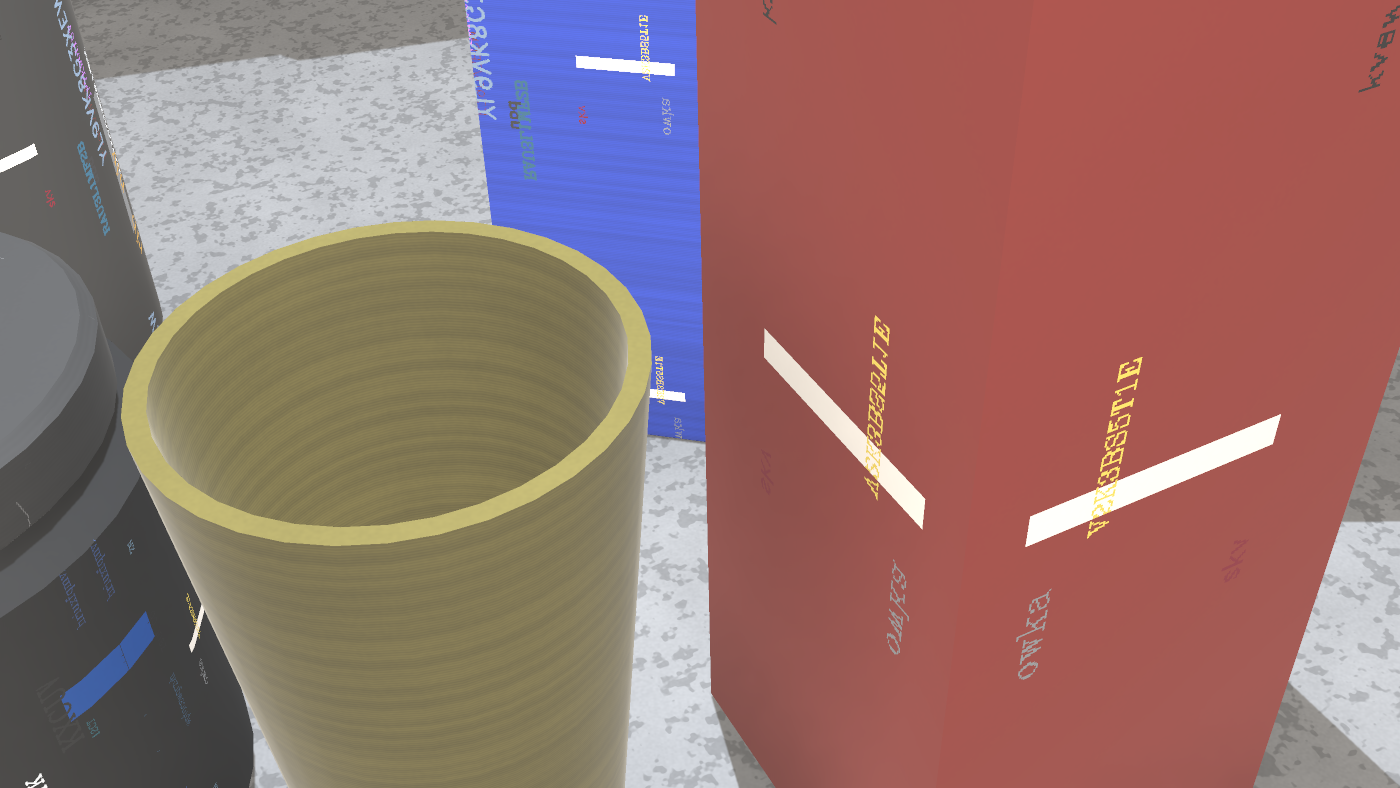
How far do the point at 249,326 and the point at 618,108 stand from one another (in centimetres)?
11.1

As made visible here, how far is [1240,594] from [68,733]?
171mm

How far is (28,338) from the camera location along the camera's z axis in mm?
219

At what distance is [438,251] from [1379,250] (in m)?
0.126

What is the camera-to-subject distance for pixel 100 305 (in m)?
0.355

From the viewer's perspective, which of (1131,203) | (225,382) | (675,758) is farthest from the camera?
(675,758)

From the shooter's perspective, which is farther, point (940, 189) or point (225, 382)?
point (225, 382)

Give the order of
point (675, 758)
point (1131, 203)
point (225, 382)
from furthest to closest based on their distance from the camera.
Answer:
point (675, 758) → point (225, 382) → point (1131, 203)

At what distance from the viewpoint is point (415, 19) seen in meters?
0.531

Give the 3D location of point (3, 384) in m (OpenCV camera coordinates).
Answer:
(-0.095, -0.001, 0.211)

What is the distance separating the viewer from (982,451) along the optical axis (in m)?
0.178

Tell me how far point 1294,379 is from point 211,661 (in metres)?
0.174

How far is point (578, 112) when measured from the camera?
1.008 feet

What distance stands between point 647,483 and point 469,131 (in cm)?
17.0

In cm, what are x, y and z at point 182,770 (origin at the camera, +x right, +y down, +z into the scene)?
(-8.3, 6.0, 24.9)

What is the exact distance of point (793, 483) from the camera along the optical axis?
229 millimetres

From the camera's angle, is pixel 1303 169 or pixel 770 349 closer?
pixel 1303 169

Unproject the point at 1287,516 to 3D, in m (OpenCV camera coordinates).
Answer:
(0.084, 0.017, 0.220)

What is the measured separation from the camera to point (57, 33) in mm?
326

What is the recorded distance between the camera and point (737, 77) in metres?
0.204

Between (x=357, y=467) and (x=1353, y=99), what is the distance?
0.149 m

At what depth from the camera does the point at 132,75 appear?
503 mm

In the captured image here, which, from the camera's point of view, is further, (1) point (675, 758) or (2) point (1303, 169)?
(1) point (675, 758)
